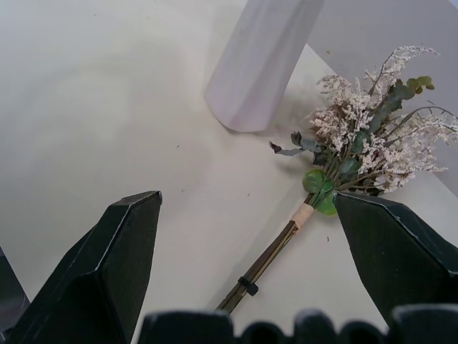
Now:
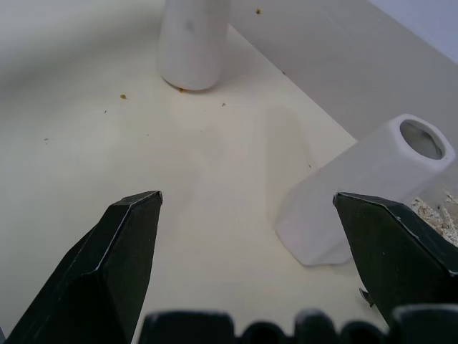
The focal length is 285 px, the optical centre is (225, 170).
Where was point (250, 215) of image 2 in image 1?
[187, 93]
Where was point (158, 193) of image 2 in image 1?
on the gripper
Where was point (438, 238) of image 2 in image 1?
on the gripper
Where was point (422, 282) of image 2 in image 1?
on the gripper
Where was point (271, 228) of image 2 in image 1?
[206, 106]
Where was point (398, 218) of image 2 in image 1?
on the gripper
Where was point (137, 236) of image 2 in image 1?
on the gripper
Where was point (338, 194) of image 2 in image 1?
on the gripper
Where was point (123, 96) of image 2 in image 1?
out of view
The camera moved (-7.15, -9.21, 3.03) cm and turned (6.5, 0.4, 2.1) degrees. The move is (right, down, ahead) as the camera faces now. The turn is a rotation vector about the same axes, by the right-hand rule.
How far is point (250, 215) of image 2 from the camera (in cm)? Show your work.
Match in image 1: (187, 93)
Lens distortion: small
With the camera's turn undone = (187, 93) rotated by (-6.5, -0.4, -2.1) degrees = (184, 128)
Disparity in y = 128 - 215 = -87 px
Pixels from centre = 128 - 170 = -42 px
Depth = (focal length * move down - pixels from centre * move ahead) / disparity = (285 * (-9.21) - (-42) * 3.03) / (-87) = (-2624.85 - (-127.26)) / (-87) = -2497.59 / (-87) = 28.7 cm
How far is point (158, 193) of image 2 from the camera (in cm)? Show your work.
Match in image 1: it moves with the camera, so can't triangulate
Depth ≈ 10.3 cm
